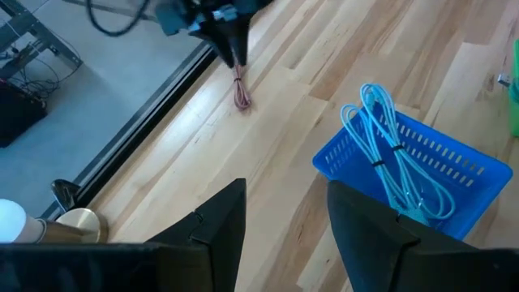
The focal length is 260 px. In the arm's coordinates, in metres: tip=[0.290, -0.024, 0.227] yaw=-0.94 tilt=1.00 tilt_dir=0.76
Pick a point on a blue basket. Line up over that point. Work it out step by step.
Blue basket: at (473, 174)
Going straight down, the gripper lands at: (314, 285)
Offset right in the image: about 0.180 m
Offset up in the image: about 0.091 m
Image right, in the arm's axes = (cos(yaw), sin(yaw)) = (cos(-0.94), sin(-0.94)) = (0.590, -0.808)
Image up, in the arm's axes = (-sin(yaw), cos(yaw)) = (0.808, 0.590)
Move = offset right * image right + offset up * image up = 0.180 * (0.590, -0.808) + 0.091 * (0.808, 0.590) = (0.180, -0.092) m
Target = tip + move = (0.290, -0.024) + (0.180, -0.092) = (0.470, -0.116) m
Length of the move = sqrt(0.180^2 + (-0.092)^2) = 0.202 m
Lined up before the move (within 0.02 m)? 0.202 >= 0.02, so no
